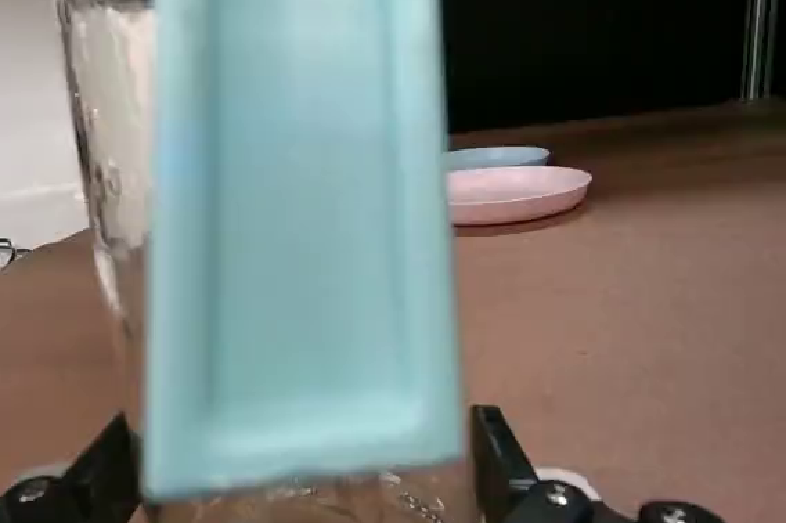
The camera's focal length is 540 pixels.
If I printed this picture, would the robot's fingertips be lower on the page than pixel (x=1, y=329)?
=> yes
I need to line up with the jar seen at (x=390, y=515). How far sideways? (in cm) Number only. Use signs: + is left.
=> -1.9
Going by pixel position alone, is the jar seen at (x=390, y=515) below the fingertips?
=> yes
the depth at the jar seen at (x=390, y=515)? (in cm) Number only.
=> 12.1
